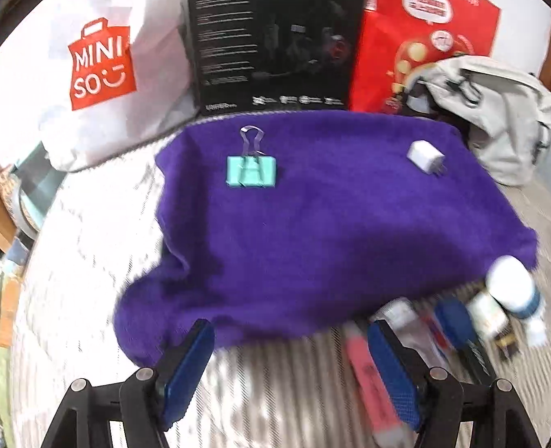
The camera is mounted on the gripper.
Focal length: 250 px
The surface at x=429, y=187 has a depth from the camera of 234 millimetres.
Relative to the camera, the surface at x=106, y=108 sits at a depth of 217 millimetres.
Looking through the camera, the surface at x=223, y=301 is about 161 millimetres away.
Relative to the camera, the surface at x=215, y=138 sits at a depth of 247 millimetres.
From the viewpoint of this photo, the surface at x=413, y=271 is 172 millimetres away.
